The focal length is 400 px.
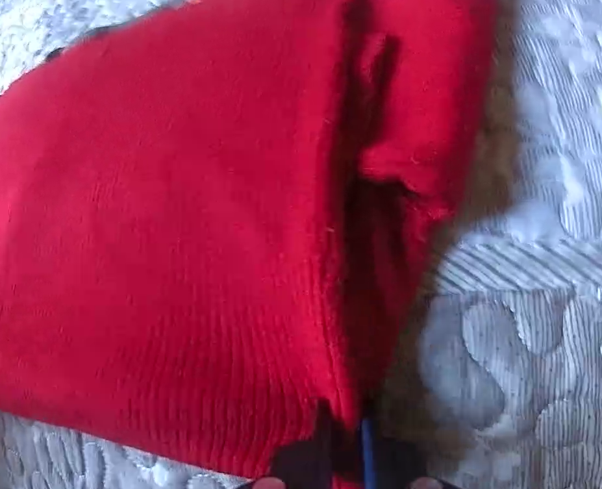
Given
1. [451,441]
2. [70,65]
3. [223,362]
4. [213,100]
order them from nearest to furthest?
[451,441], [223,362], [213,100], [70,65]

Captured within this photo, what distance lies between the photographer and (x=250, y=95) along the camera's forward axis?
16.1cm

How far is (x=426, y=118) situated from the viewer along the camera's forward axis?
12.2 cm

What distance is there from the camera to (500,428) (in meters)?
0.105

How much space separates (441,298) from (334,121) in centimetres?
7.0

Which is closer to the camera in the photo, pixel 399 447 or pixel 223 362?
pixel 399 447

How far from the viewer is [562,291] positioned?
0.110m

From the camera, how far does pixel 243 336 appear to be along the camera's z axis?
5.13 inches

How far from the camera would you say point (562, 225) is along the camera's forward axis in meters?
0.116

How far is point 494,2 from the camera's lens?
0.149 m

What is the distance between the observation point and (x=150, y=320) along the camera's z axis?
0.474 ft

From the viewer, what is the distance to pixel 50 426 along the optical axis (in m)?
0.168

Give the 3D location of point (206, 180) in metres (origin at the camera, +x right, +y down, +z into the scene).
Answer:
(-0.037, -0.026, 0.154)

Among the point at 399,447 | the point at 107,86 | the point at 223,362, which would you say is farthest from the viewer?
the point at 107,86

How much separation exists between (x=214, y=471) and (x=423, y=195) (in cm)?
11.8

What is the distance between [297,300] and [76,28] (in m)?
0.405

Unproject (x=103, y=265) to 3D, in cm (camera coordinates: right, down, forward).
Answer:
(-8.8, 0.6, 16.3)

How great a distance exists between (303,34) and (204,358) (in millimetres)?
142

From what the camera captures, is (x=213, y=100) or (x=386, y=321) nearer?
(x=386, y=321)

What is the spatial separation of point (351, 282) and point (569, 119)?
4.21 inches

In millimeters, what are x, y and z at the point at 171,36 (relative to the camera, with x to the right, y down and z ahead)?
(-80, -128, 209)

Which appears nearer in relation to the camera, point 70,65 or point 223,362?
point 223,362

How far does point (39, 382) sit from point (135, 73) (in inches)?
6.78
